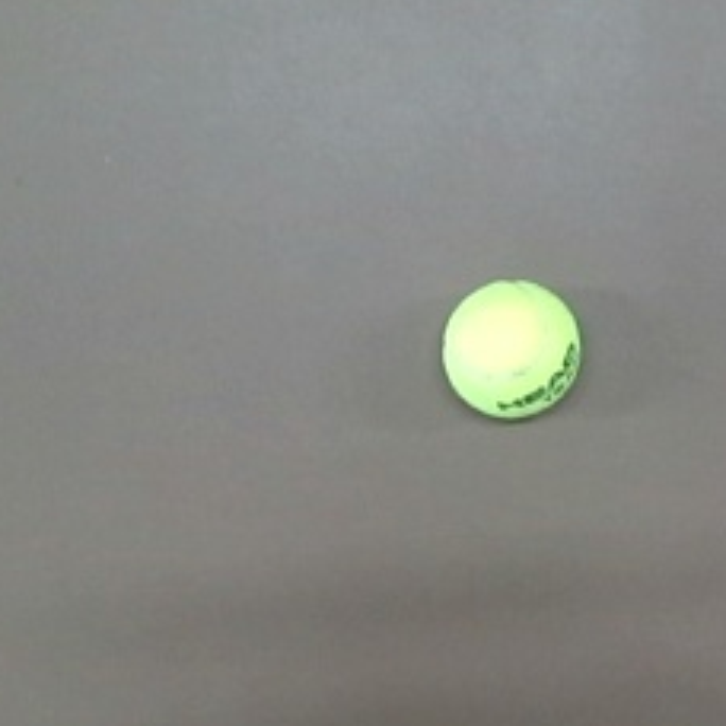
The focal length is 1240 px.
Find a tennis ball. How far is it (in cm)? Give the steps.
Pixel: (514, 348)
Edge pixels: (441, 351), (581, 351)
Size in pixels = 581 − 441 = 140 px
Real size ≈ 6.7 cm
Distance from the camera = focal length × real size ÷ size in pixels = 1240 × 6.7 ÷ 140 = 59.3 cm
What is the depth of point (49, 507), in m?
0.640
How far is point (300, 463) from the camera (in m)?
0.638
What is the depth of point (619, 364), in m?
0.632
